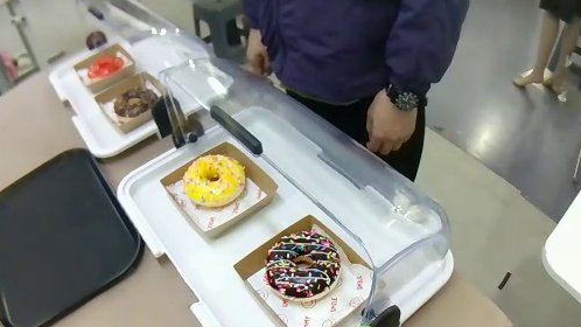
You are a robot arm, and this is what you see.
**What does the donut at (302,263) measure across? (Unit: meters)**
0.091 m

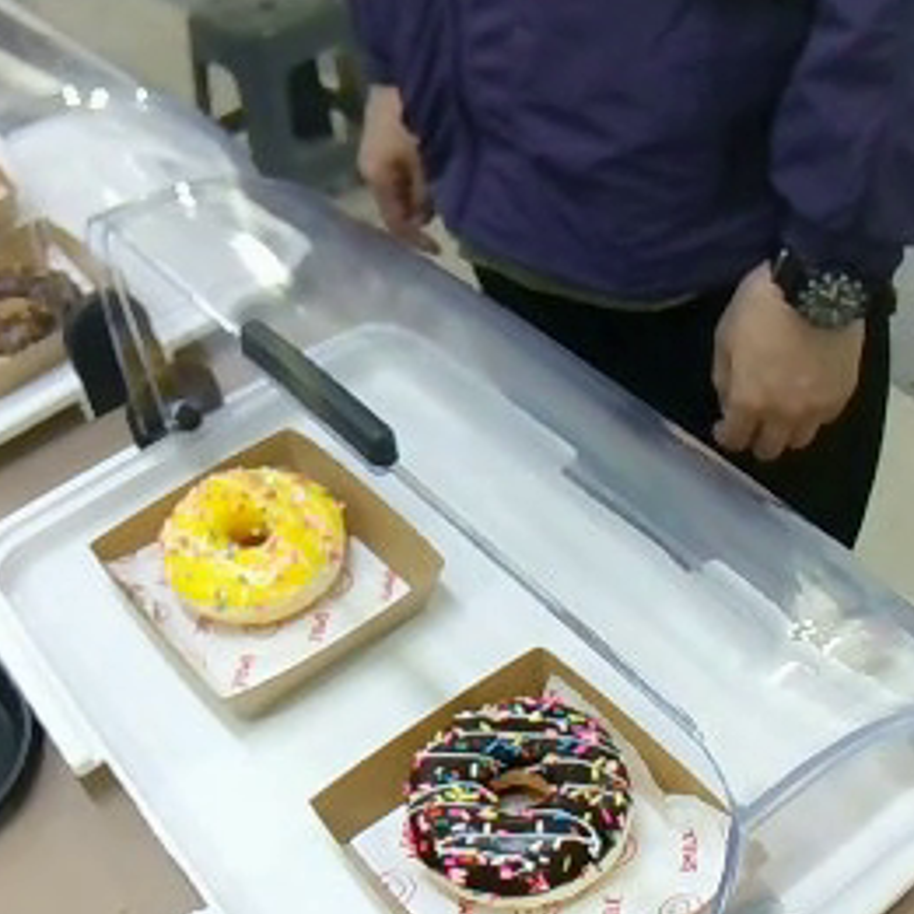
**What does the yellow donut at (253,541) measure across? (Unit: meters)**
0.092 m

